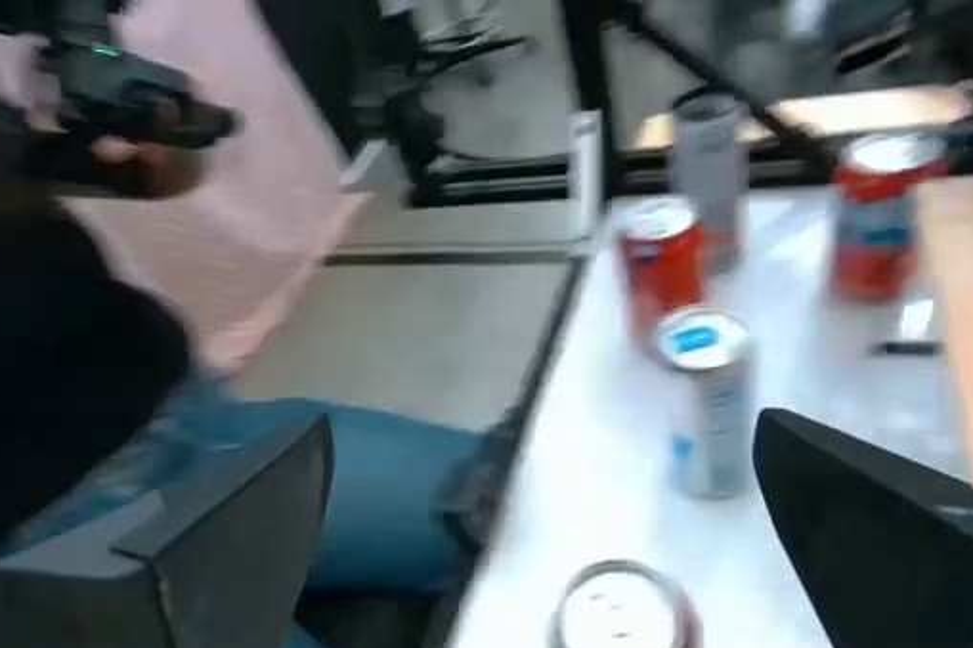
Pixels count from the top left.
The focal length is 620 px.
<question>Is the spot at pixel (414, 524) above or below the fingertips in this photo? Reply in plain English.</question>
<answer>The spot at pixel (414, 524) appears below the fingertips in the photo.</answer>
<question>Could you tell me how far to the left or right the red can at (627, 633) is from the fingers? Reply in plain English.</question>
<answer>Laterally, the red can at (627, 633) lies away from the gripper tips by 5.1 cm to the right.</answer>
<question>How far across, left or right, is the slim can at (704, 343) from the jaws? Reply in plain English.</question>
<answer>The left-right offset of the slim can at (704, 343) with respect to the end effector is 11.1 cm to the right.</answer>
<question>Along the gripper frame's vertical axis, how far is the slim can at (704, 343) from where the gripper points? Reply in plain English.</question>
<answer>The TCP, moving up or down in the gripper's frame to center on the slim can at (704, 343), needs to go 6.6 cm down.</answer>
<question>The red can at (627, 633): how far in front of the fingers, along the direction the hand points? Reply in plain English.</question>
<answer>Ignoring sideways offset, the red can at (627, 633) is ahead of the fingertips along the tool axis by 11.0 cm.</answer>
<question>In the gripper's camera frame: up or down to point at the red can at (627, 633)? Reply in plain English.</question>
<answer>In the gripper's camera frame, the direction toward the red can at (627, 633) is down.</answer>
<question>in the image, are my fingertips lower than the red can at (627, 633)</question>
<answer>No.</answer>
